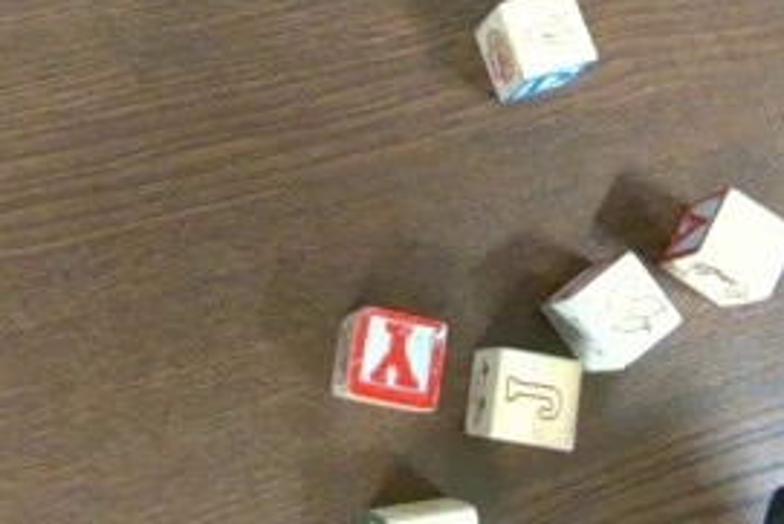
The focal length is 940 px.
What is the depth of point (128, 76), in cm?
35.2
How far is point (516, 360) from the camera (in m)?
0.318
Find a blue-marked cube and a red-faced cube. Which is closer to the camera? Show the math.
Blue-marked cube: pixel (536, 36), depth ~ 34.4 cm
Red-faced cube: pixel (389, 369), depth ~ 31.1 cm
Depths: 31.1 < 34.4
Closer to the camera: red-faced cube
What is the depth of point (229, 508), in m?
0.326
